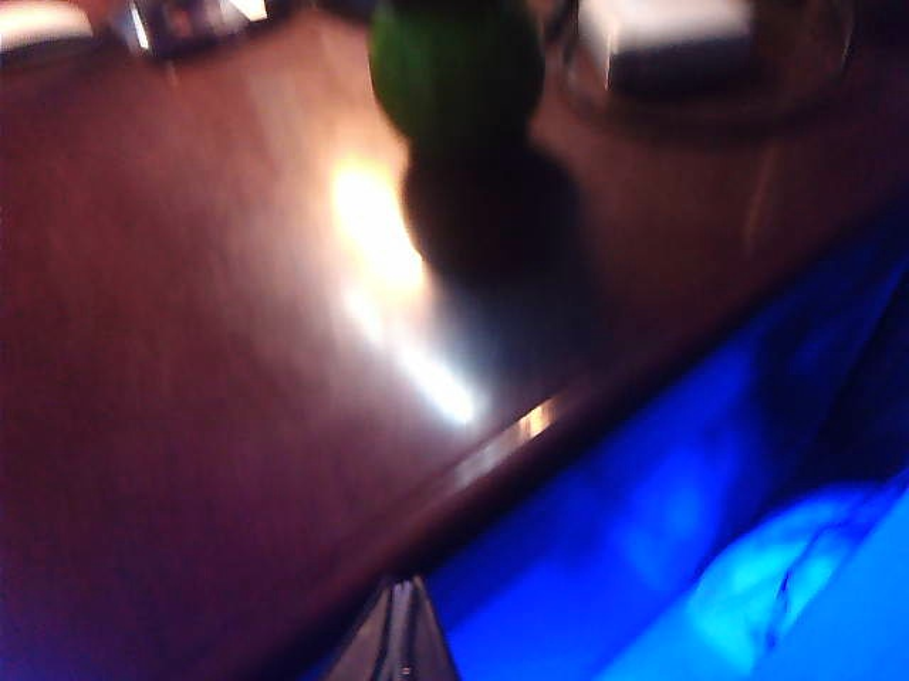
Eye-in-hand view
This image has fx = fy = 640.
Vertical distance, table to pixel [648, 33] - 2.7 centimetres
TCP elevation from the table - 7.1 centimetres
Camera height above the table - 16.4 centimetres
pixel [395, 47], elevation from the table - 5.9 centimetres
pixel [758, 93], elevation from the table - 0.0 centimetres
